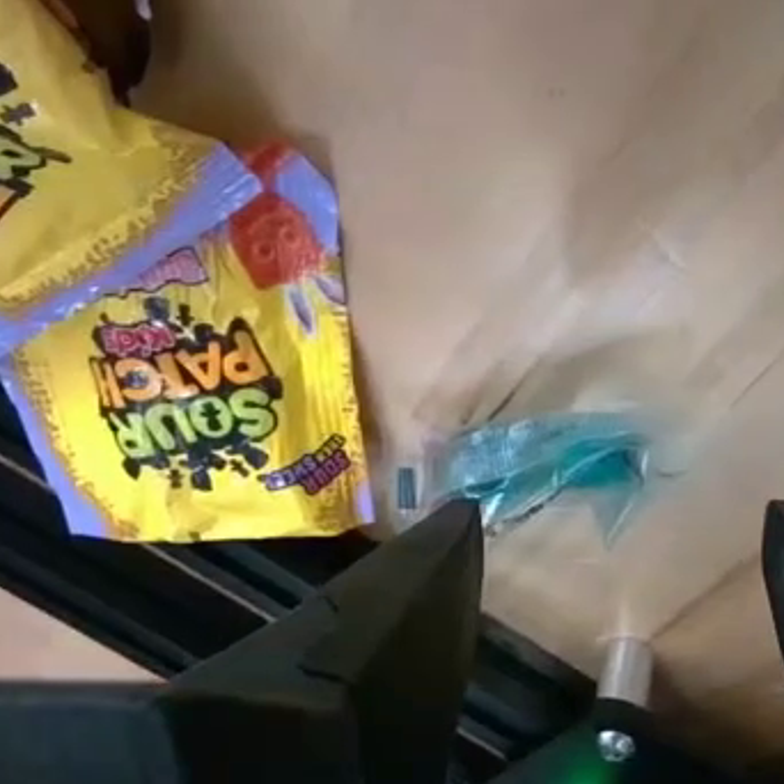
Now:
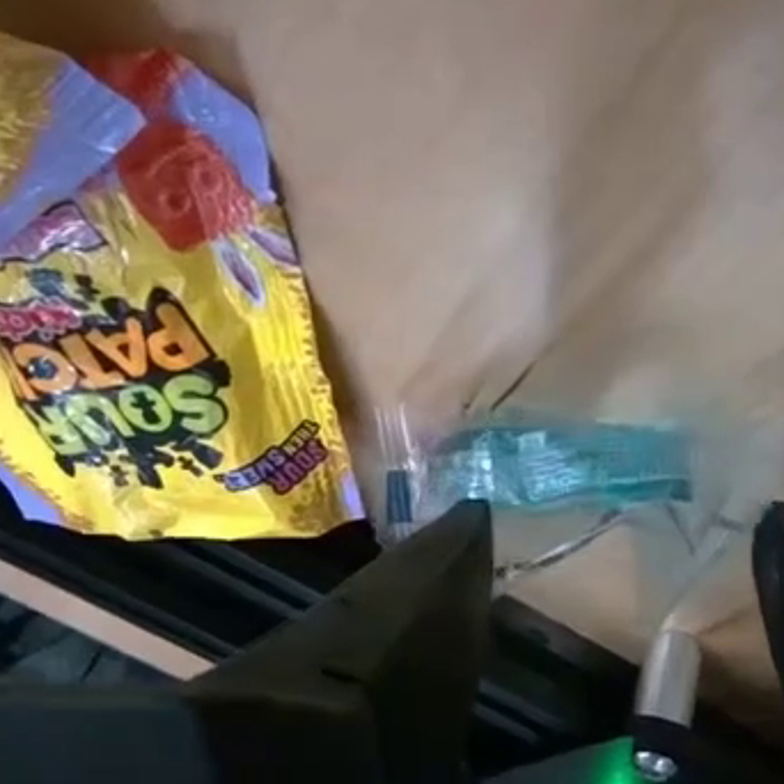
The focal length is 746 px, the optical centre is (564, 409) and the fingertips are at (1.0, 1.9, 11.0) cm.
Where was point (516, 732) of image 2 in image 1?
[489, 739]
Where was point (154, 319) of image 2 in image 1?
[231, 342]
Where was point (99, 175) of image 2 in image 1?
[215, 229]
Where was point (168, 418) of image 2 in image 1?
[228, 424]
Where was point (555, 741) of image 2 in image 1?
[528, 743]
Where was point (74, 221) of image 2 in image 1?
[189, 262]
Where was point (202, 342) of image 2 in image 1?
[264, 362]
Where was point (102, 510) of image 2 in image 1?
[152, 513]
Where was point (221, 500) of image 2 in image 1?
[258, 501]
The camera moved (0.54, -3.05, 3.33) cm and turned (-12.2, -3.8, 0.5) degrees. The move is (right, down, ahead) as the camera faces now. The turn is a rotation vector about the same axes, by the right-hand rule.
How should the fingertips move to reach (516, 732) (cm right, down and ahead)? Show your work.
Same point in image 1: (489, 739)
Lens distortion: small
Without the rotation = (489, 739) rotated by (12.2, 3.8, -0.5) degrees = (544, 562)
Shift in y = 562 − 732 = -170 px
Pixels from centre = 562 − 409 = 153 px
Depth = (focal length × move down − pixels from centre × move ahead) / shift = (746 × (-3.05) − 153 × 3.33) / (-170) = (-2275.3 − 509.49) / (-170) = -2784.79 / (-170) = 16.4 cm
Right of the camera = (x − centre x) × depth / focal length = (516 − 564) × 16.4 / 746 = -1.1 cm
Down from the camera = (y − centre y) × depth / focal length = (732 − 409) × 16.4 / 746 = 7.1 cm
From the fingertips = (right, down, depth) − fingertips = (-1.1, 7.1, 16.4) − (1.0, 1.9, 11.0) = (-2.1, 5.2, 5.4) cm
Between the fingers? no
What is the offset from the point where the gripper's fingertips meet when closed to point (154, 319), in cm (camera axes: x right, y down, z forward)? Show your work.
Same point in image 1: (231, 342)
Lens distortion: small
Without the rotation = (231, 342) rotated by (12.2, 3.8, -0.5) degrees = (275, 183)
Shift in y = 183 − 319 = -136 px
Pixels from centre = 183 − 409 = -226 px
Depth = (focal length × move down − pixels from centre × move ahead) / shift = (746 × (-3.05) − (-226) × 3.33) / (-136) = (-2275.3 − (-752.58)) / (-136) = -1522.72 / (-136) = 11.2 cm
Right of the camera = (x − centre x) × depth / focal length = (154 − 564) × 11.2 / 746 = -6.2 cm
Down from the camera = (y − centre y) × depth / focal length = (319 − 409) × 11.2 / 746 = -1.4 cm
From the fingertips = (right, down, depth) − fingertips = (-6.2, -1.4, 11.2) − (1.0, 1.9, 11.0) = (-7.2, -3.3, 0.2) cm
Between the fingers? no
